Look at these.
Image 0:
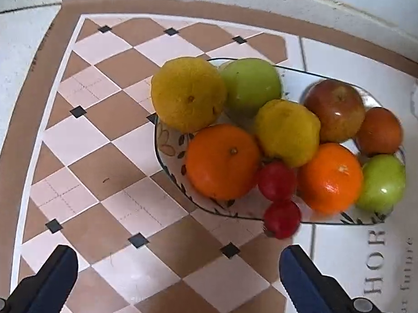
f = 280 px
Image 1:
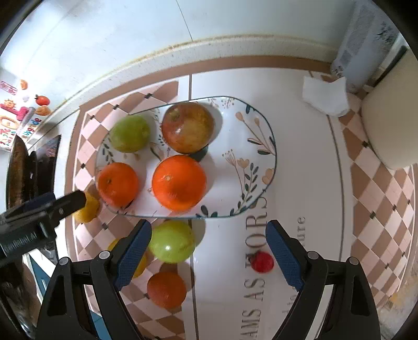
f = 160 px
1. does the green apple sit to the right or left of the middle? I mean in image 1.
left
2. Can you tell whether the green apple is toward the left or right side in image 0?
right
